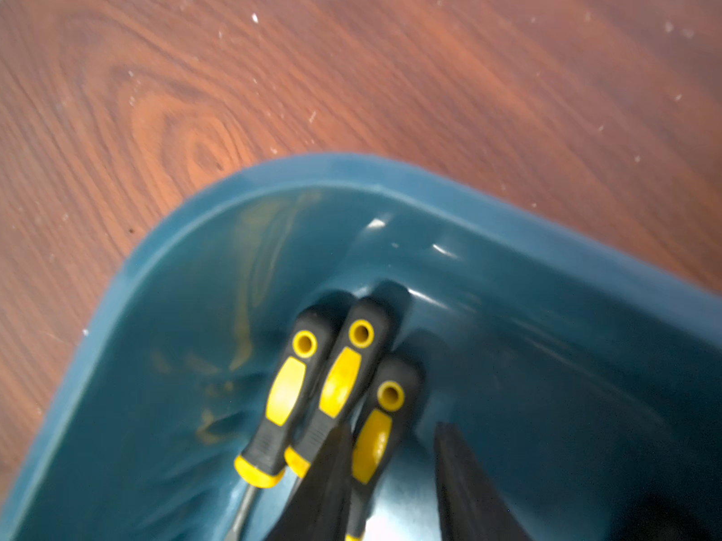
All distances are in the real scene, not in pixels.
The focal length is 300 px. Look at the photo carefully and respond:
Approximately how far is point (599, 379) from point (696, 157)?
0.077 meters

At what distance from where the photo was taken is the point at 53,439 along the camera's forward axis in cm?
6.9

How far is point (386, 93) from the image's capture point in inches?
5.00

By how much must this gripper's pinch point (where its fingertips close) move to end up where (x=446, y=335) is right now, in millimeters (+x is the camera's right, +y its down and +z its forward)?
(25, -29, 12)

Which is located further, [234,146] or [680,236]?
[234,146]

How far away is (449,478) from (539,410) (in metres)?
0.048

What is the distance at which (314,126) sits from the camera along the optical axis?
0.439 feet

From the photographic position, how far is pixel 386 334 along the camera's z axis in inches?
3.95

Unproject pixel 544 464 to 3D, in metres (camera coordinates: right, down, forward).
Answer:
(0.060, 0.059, 0.097)

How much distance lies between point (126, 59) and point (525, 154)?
0.204m

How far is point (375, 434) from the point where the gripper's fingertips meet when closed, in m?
0.003

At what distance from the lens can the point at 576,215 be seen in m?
0.104

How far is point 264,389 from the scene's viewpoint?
11.6cm

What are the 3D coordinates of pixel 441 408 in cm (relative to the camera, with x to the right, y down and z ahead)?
(2.8, 4.5, 10.6)

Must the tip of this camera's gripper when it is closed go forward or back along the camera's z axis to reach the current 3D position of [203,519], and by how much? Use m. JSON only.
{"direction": "forward", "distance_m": 0.021}

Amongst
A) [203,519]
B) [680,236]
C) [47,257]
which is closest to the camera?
[680,236]

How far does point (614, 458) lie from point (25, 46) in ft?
1.120

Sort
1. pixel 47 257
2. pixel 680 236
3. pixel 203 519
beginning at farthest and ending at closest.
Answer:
1. pixel 47 257
2. pixel 203 519
3. pixel 680 236

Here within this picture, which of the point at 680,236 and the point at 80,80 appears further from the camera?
the point at 80,80

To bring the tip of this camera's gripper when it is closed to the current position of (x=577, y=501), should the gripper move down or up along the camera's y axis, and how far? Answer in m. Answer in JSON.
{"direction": "down", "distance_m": 0.018}

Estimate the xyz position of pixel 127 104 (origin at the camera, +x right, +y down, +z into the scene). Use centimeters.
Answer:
(-12.0, -8.0, 16.2)

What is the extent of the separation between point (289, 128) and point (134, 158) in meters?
0.084

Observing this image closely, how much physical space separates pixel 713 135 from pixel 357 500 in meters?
0.162

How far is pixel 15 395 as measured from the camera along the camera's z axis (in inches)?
6.17

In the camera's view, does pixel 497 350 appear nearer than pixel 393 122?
Yes

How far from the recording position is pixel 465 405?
10.4cm

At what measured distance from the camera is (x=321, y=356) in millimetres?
102
